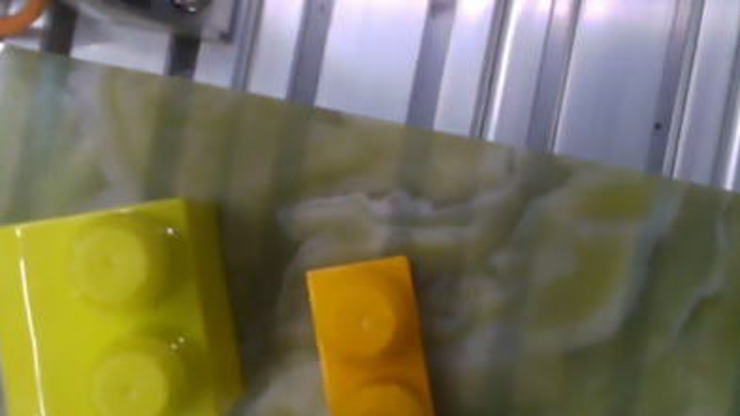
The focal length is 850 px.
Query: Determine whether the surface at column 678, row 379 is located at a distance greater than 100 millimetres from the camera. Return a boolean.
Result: true
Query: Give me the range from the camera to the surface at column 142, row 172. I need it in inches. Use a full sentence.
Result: From where the picture was taken, the surface at column 142, row 172 is about 11.0 inches away.
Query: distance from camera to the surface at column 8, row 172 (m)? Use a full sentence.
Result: The z-distance from the camera to the surface at column 8, row 172 is 0.279 metres.
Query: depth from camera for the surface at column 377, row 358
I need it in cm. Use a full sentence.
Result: The surface at column 377, row 358 has a depth from the camera of 23.6 centimetres.
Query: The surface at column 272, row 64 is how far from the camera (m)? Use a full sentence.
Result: From the lens, the surface at column 272, row 64 is about 0.279 metres away.
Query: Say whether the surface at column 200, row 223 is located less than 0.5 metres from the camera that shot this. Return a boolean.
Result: true
